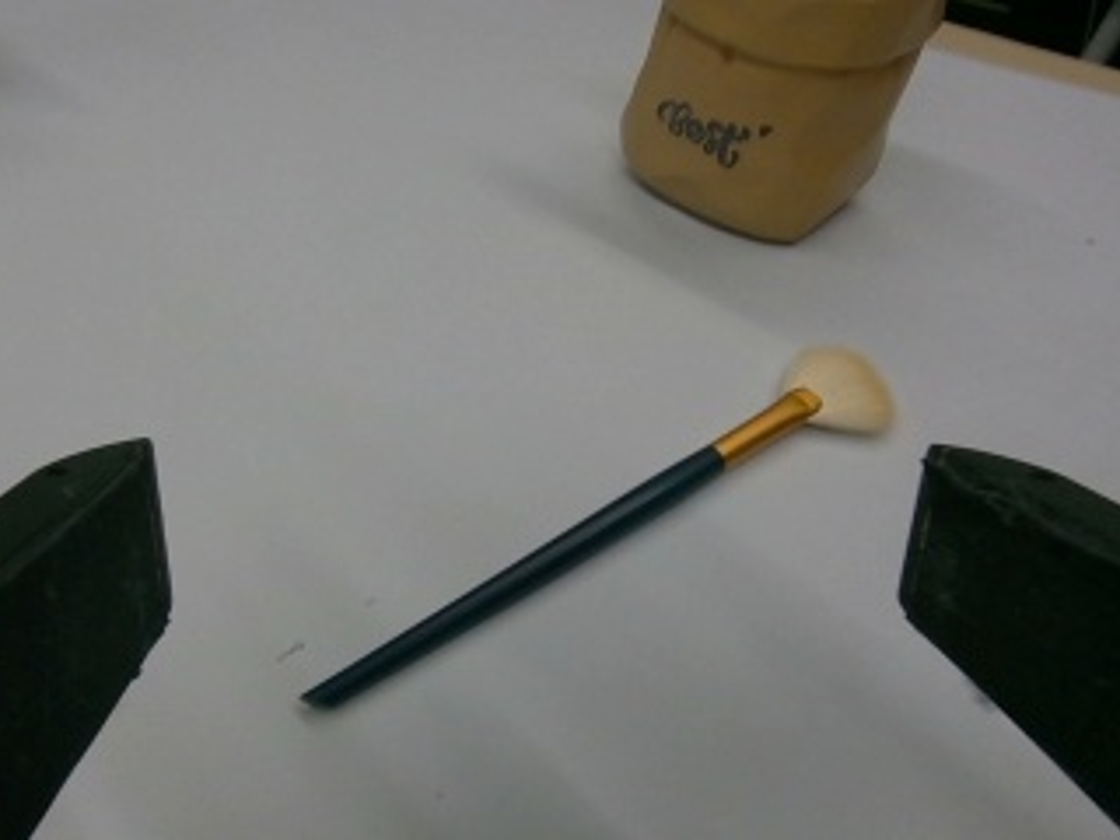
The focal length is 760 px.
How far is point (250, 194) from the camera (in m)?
0.28
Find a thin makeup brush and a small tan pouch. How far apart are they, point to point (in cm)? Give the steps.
Thin makeup brush: at (575, 544), depth ≈ 16.9 cm
Small tan pouch: at (771, 110), depth ≈ 21.7 cm
Offset across the image ≈ 13.2 cm
Depth offset = 21.7 − 16.9 = 4.8 cm
Straight-line distance = √(offset across the image² + depth offset²) = √(13.2² + 4.8²) = 14.0 cm
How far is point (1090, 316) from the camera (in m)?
0.22
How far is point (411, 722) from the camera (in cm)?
14.9
